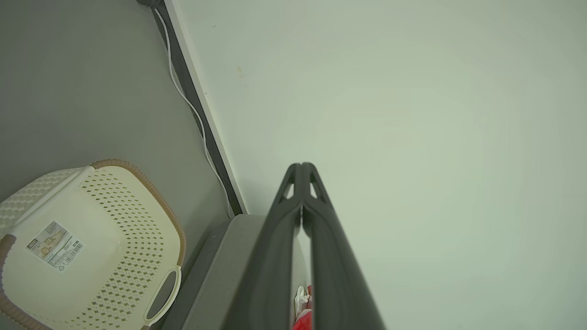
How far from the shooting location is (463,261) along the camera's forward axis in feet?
2.76

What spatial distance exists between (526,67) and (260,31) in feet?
1.85

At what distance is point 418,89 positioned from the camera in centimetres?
50.5

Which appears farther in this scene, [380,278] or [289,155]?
[380,278]

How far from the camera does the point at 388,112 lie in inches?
21.78

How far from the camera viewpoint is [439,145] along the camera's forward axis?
0.58 m

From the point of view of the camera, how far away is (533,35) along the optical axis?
0.40 meters

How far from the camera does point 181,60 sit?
0.56m

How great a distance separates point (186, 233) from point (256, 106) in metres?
0.40

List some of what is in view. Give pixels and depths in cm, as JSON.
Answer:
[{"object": "basket", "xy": [92, 248], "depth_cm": 38.4}]

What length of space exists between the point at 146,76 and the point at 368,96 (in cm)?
51.3

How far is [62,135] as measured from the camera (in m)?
0.34

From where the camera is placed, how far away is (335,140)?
634 millimetres

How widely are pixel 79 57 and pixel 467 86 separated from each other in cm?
75.6

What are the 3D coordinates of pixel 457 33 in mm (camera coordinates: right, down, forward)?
(324, -246, 424)

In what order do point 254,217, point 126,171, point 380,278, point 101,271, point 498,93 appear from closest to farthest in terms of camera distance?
point 126,171 < point 101,271 < point 498,93 < point 254,217 < point 380,278

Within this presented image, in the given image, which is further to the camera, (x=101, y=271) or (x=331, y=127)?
(x=331, y=127)

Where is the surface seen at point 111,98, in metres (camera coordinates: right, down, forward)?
(-0.346, -0.115, 0.420)
